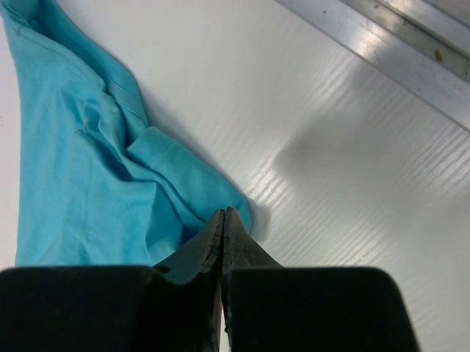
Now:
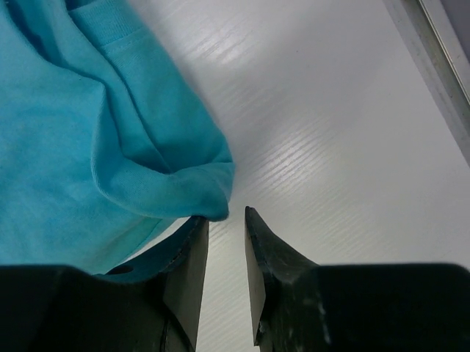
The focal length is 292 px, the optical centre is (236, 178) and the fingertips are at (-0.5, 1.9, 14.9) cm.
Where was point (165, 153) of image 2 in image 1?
[205, 220]
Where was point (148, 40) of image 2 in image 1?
[171, 151]
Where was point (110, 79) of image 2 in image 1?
[158, 179]
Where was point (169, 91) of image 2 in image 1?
[194, 178]
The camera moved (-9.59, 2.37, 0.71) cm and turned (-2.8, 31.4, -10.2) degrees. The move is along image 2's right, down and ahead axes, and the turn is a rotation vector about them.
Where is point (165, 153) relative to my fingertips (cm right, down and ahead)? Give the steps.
In image 1: (205, 220)
Lens distortion: small
Without the rotation = (205, 220) rotated by (2.8, -31.4, 10.2) degrees = (6, 189)
Shift in x = 6 − 165 = -159 px
Pixels from centre = 6 − 236 = -230 px
Depth = (focal length × move right − pixels from centre × move ahead) / shift = (292 × (-9.59) − (-230) × 0.71) / (-159) = (-2800.28 − (-163.3)) / (-159) = -2636.98 / (-159) = 16.6 cm
Right of the camera = (x − centre x) × depth / focal length = (165 − 236) × 16.6 / 292 = -4.0 cm
Down from the camera = (y − centre y) × depth / focal length = (153 − 178) × 16.6 / 292 = -1.4 cm
From the fingertips = (right, down, depth) − fingertips = (-4.0, -1.4, 16.6) − (-0.5, 1.9, 14.9) = (-3.5, -3.3, 1.7) cm
Between the fingers? no
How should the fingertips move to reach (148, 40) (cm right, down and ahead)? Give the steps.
In image 1: (171, 151)
Lens distortion: small
Without the rotation = (171, 151) rotated by (2.8, -31.4, 10.2) degrees = (-35, 91)
Shift in x = -35 − 148 = -183 px
Pixels from centre = -35 − 236 = -271 px
Depth = (focal length × move right − pixels from centre × move ahead) / shift = (292 × (-9.59) − (-271) × 0.71) / (-183) = (-2800.28 − (-192.41)) / (-183) = -2607.87 / (-183) = 14.3 cm
Right of the camera = (x − centre x) × depth / focal length = (148 − 236) × 14.3 / 292 = -4.3 cm
Down from the camera = (y − centre y) × depth / focal length = (40 − 178) × 14.3 / 292 = -6.8 cm
From the fingertips = (right, down, depth) − fingertips = (-4.3, -6.8, 14.3) − (-0.5, 1.9, 14.9) = (-3.8, -8.7, -0.6) cm
Between the fingers? no
